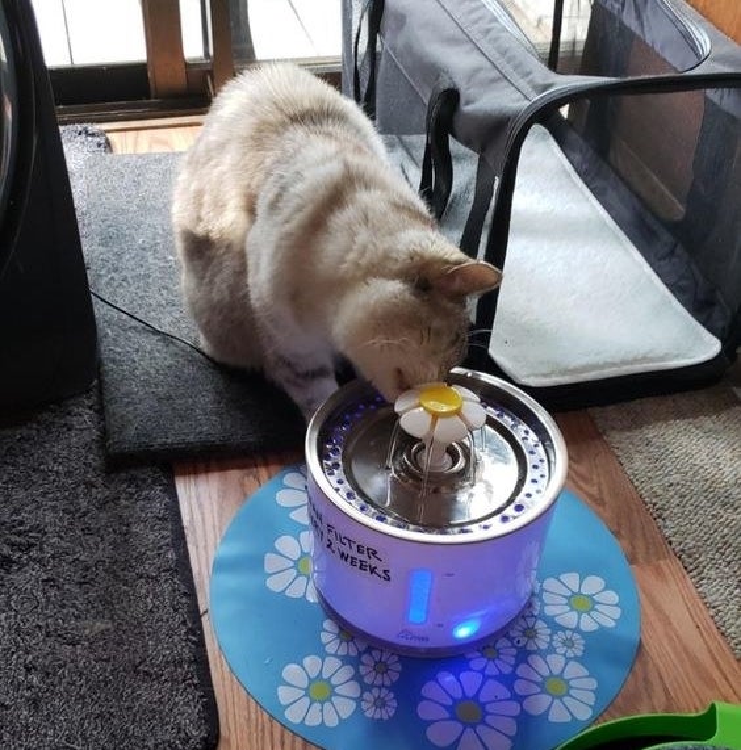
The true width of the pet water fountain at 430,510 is 178 millimeters.
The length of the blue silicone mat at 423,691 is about 311 millimeters.
